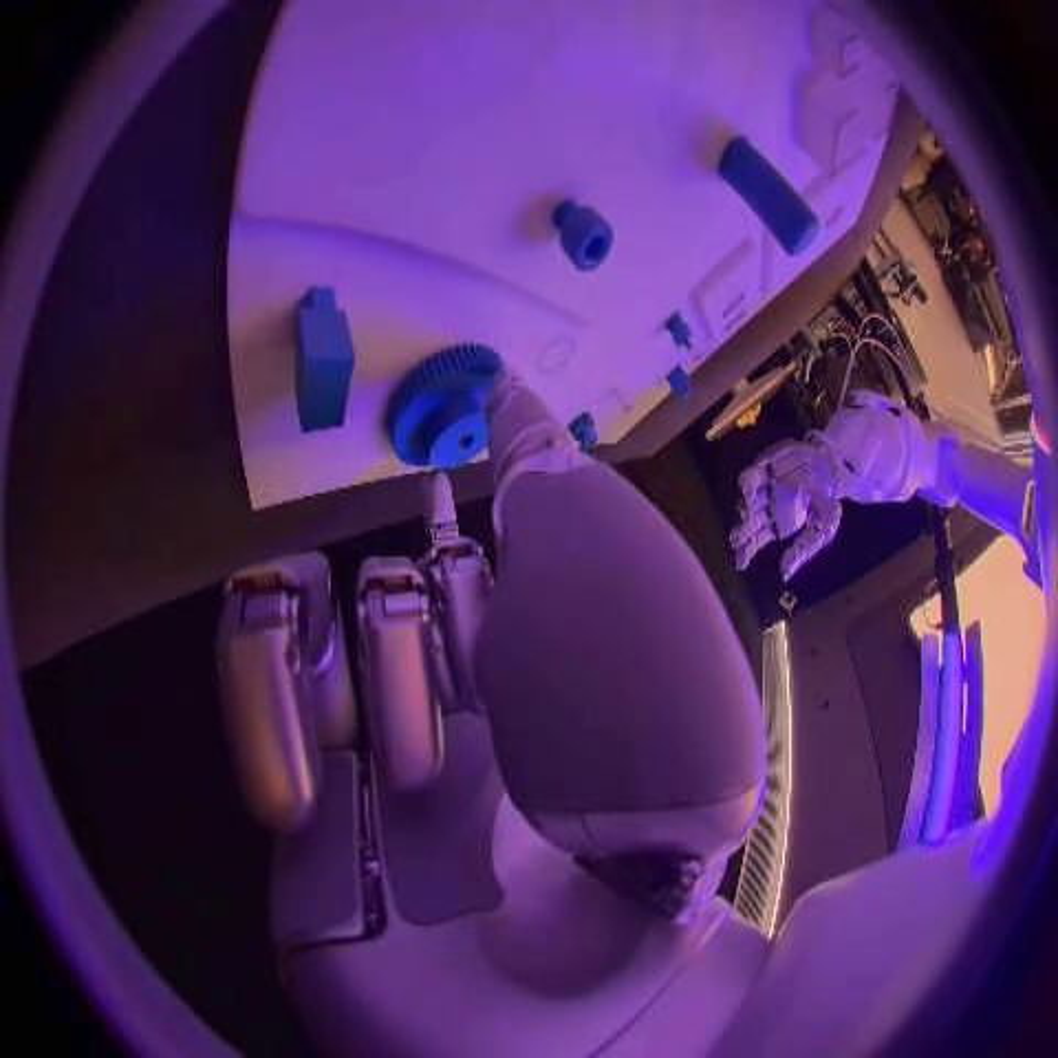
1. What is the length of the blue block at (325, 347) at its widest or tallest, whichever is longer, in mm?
32 millimeters.
